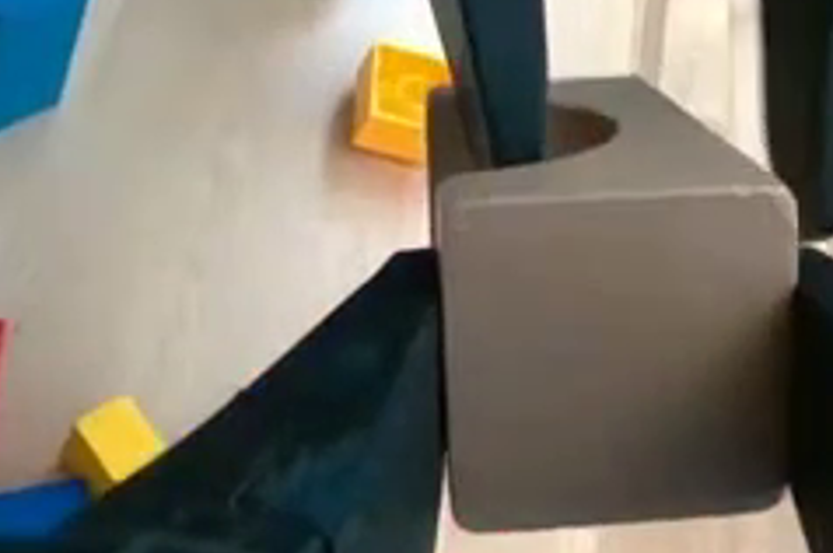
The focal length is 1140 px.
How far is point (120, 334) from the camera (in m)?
0.313
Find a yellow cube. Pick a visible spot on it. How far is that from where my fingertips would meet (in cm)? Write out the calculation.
Where the fingertips would meet: pixel (605, 327), depth ≈ 10.9 cm
Yellow cube: pixel (96, 456), depth ≈ 27.0 cm
Forward = object depth - fingertip depth = 27.0 - 10.9 = 16.1 cm
Right of the fingertips ≈ -10.6 cm
Down from the fingertips ≈ 5.9 cm
Distance = sqrt(forward^2 + right^2 + down^2) = sqrt(16.1^2 + (-10.6)^2 + 5.9^2) = 20.2 cm
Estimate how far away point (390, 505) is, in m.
0.076
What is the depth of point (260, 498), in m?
0.062
